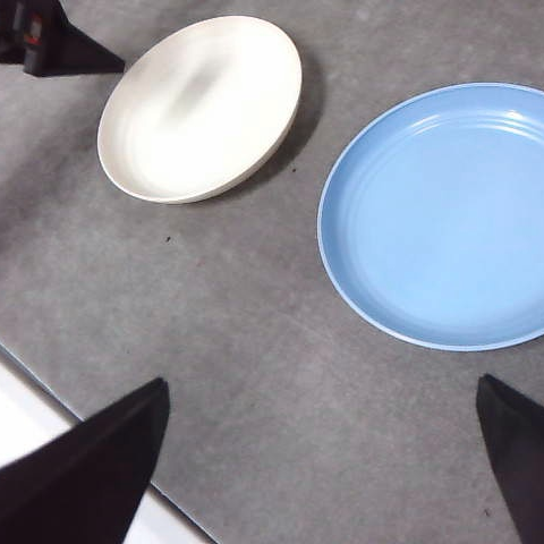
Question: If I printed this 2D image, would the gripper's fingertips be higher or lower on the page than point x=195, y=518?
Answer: higher

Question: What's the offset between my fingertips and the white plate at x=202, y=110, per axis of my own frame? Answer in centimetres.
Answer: left 11.3 centimetres; up 3.8 centimetres; forward 39.7 centimetres

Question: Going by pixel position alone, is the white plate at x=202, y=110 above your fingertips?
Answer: yes

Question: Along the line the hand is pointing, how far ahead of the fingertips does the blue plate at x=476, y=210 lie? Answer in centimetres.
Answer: 24.4 centimetres

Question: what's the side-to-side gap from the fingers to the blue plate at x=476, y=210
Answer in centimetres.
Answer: right 10.7 centimetres

